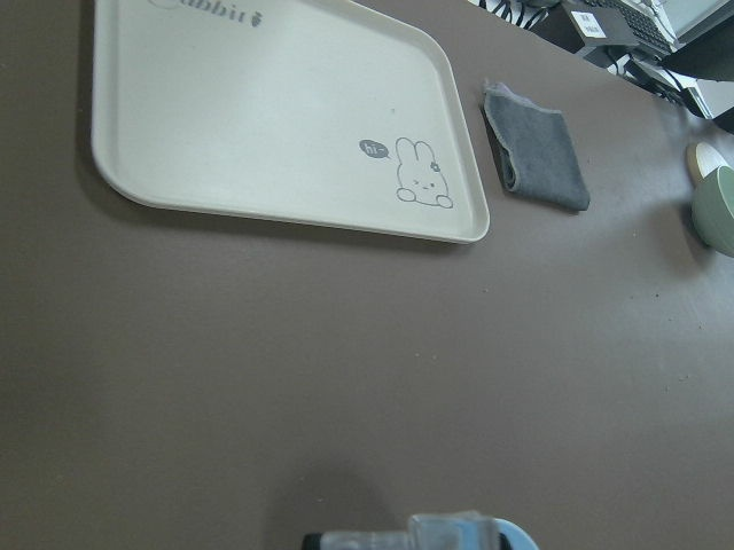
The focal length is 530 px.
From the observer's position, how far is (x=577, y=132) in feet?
2.08

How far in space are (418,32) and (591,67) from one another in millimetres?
349

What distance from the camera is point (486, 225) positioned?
0.45 metres

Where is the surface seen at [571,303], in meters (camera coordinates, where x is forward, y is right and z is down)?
(0.499, 0.191, 0.023)

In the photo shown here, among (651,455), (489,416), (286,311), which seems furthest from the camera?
(651,455)

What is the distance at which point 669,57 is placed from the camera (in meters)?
0.82

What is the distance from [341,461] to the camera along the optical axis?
0.31 m

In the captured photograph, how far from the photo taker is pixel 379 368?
0.35 meters

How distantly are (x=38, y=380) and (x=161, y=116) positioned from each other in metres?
0.17

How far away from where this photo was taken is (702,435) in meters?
0.54

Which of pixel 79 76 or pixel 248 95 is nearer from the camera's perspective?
pixel 79 76

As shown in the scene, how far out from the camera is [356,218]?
0.38 m

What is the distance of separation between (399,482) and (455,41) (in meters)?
0.44

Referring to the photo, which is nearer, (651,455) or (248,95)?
(248,95)

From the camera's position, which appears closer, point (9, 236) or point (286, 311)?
point (9, 236)

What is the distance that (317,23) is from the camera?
439 millimetres

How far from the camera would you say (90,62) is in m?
0.31

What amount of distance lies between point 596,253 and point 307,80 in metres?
0.34

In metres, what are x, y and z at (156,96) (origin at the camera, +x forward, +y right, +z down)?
(0.330, -0.130, -0.112)

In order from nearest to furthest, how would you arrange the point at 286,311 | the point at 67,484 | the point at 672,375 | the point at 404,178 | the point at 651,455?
the point at 67,484 → the point at 286,311 → the point at 404,178 → the point at 651,455 → the point at 672,375

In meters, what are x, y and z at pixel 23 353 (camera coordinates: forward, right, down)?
(0.243, -0.157, 0.034)

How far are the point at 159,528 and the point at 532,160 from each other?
0.45 meters

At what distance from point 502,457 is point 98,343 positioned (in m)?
0.28
